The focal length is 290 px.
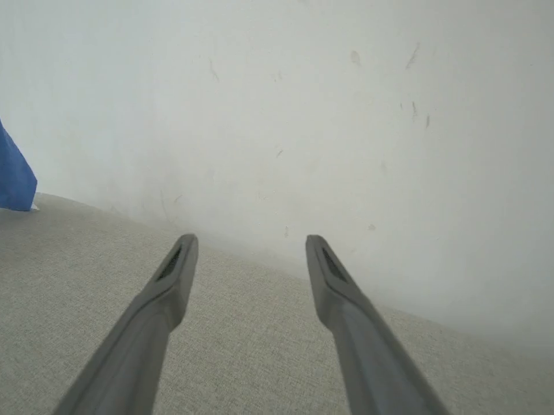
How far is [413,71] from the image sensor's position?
0.328 m

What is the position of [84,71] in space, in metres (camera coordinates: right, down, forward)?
(-0.371, -0.264, 0.511)

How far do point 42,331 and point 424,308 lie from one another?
1.510ft

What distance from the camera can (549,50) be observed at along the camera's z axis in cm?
28.0

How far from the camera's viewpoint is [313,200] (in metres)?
0.434

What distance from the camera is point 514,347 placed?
0.398 m

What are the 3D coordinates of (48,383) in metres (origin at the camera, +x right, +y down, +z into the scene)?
(-0.160, 0.124, 0.181)

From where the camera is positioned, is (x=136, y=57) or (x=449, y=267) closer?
(x=449, y=267)

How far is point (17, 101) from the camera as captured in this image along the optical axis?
24.40 inches

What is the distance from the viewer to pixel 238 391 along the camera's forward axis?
205 millimetres

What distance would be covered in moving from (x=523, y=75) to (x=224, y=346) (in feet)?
1.276

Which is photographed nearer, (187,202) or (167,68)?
(167,68)

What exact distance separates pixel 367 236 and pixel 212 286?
9.16 inches

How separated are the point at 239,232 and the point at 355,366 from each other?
456 mm

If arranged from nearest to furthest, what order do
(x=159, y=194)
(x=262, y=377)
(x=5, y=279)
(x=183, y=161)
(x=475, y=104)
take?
(x=262, y=377) → (x=5, y=279) → (x=475, y=104) → (x=183, y=161) → (x=159, y=194)

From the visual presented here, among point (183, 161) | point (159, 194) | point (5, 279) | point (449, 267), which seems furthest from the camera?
point (159, 194)

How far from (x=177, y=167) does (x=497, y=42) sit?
1.538 ft

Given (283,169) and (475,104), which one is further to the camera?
(283,169)

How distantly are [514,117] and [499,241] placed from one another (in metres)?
0.145

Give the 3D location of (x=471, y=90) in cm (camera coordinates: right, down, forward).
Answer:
(20.6, -12.5, 31.6)

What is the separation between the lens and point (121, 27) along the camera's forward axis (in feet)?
1.468

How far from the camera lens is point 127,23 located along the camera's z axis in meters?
0.442

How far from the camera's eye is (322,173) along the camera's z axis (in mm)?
412
